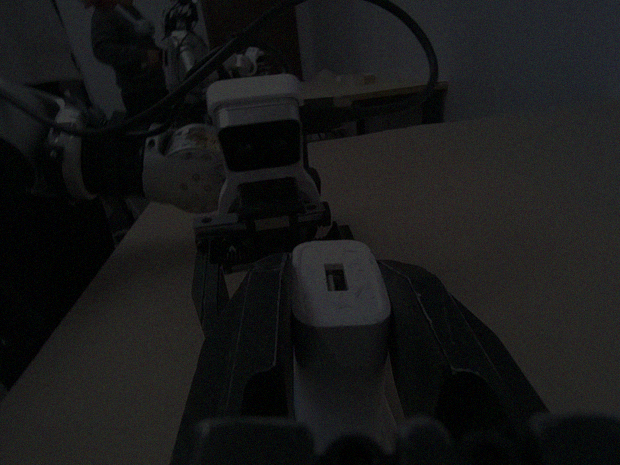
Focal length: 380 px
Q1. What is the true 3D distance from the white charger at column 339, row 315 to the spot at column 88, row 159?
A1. About 10.2 inches

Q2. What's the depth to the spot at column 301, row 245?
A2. About 4.0 inches

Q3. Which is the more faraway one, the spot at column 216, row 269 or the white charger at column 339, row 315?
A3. The spot at column 216, row 269

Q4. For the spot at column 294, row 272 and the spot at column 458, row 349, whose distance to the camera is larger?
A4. The spot at column 294, row 272

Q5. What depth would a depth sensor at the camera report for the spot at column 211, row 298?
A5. About 7.3 inches

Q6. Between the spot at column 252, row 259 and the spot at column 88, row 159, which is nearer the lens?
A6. The spot at column 252, row 259

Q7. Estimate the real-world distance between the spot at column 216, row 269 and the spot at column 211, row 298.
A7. About 0.9 inches

